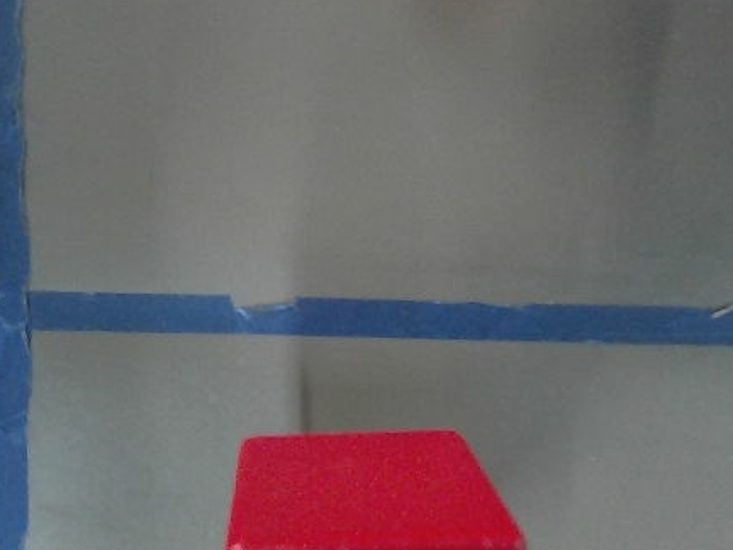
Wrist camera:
### what's the real distance the point at (708, 433) to the point at (95, 58)
A rough figure will do. Spell it out.
eighteen centimetres

### What's the depth to the point at (46, 369)? A rough figure will do. Spell it out.
nineteen centimetres

### Is the separation between the point at (572, 106) and the camera under 10 centimetres? (yes/no)
no

### Q: distance between the point at (688, 119) and the point at (623, 518)? A rough figure will do. Spell it out.
eleven centimetres

